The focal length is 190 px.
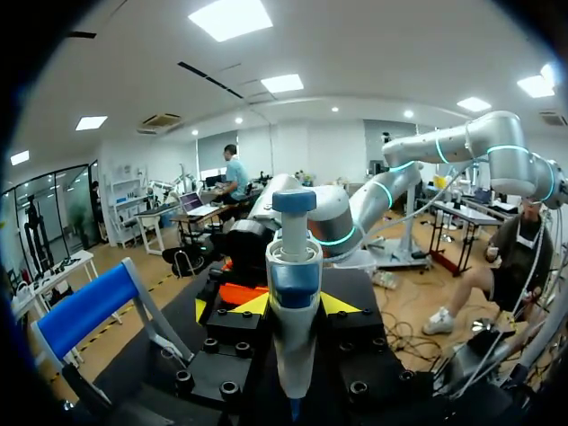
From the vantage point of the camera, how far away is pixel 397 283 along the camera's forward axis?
1629 mm

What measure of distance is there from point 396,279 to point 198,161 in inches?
257.26

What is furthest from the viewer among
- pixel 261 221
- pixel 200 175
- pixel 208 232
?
pixel 200 175

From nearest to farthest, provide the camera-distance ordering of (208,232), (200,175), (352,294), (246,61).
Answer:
(352,294) → (246,61) → (208,232) → (200,175)

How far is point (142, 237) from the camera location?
3615 millimetres

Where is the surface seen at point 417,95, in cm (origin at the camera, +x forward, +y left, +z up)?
(240.0, -244.0, 225.6)

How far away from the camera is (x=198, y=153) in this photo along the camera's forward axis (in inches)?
234.23

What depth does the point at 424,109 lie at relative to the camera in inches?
110.56

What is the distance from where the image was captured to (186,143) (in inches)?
219.40

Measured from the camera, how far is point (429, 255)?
186.3 cm

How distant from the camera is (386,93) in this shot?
8.728ft

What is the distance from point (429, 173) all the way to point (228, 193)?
5.321m

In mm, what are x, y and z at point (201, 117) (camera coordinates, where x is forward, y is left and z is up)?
(3697, 1900, 2211)

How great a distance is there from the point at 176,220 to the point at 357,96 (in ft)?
12.059

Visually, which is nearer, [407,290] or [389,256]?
[407,290]

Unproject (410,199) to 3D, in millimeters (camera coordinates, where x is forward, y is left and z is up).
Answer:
(1949, -1525, 177)

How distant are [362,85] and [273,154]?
332.9cm

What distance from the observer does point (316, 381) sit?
0.272 meters

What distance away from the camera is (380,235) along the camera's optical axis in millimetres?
2960

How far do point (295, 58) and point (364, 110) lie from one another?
2.531 metres

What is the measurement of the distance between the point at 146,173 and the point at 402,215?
6.497 m

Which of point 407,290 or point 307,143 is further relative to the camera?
point 307,143

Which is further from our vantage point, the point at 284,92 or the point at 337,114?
the point at 337,114
